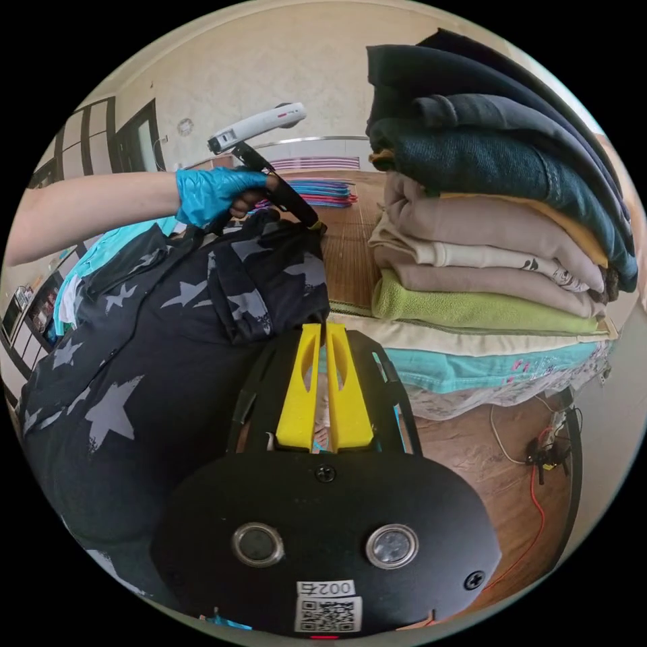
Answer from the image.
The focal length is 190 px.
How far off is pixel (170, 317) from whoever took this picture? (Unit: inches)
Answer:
About 7.2 inches
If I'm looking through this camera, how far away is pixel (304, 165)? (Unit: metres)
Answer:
About 1.453 metres
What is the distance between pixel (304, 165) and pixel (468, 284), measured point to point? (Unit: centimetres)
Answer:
About 204.9 centimetres
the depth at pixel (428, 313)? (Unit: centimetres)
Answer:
About 18.1 centimetres
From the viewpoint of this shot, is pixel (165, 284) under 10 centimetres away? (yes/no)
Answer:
No
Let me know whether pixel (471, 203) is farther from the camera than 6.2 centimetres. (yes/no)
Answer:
Yes
